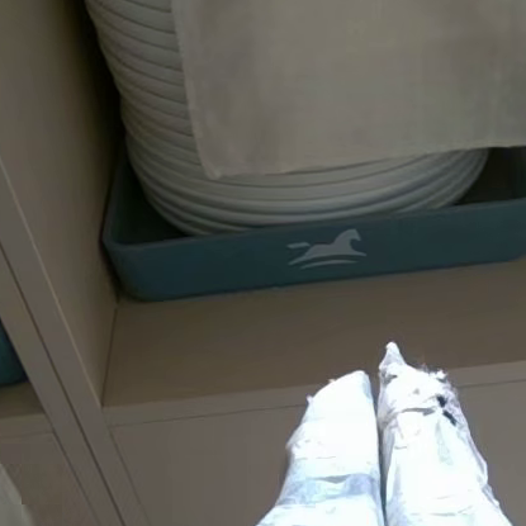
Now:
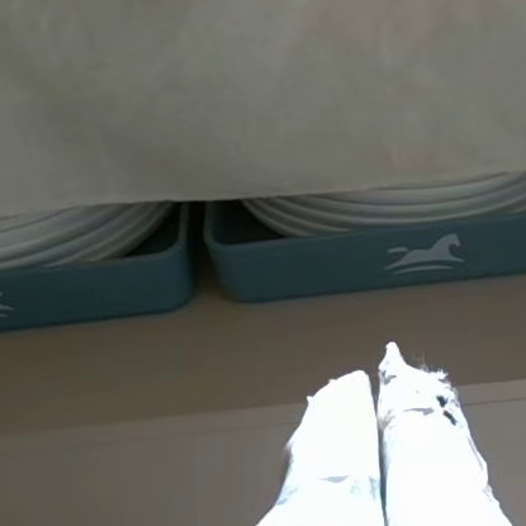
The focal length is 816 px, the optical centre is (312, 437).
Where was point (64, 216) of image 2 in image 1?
[431, 159]
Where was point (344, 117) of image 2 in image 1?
out of view
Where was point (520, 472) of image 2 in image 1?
out of view
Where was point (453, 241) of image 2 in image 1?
out of view
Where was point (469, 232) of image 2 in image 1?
out of view
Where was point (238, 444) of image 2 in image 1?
out of view
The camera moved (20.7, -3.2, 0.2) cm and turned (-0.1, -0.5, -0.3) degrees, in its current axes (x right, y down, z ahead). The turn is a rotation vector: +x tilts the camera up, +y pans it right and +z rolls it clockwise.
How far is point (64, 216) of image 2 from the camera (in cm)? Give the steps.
In image 1: (431, 159)
Lens distortion: small
Corrected for the turn = (431, 159) rotated by (0.1, 0.5, 0.3) degrees = (440, 158)
Parallax in x = 440 - 64 = 376 px
Pixels from centre = 440 - 312 = 128 px
Depth = (focal length * move right - pixels from centre * move ahead) / parallax = (816 * 20.7 - 128 * 0.2) / 376 = (16891.2 - 25.6) / 376 = 16865.6 / 376 = 44.9 cm
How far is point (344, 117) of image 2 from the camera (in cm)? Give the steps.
In image 1: out of view, so can't triangulate
Estimated depth: about 39.1 cm
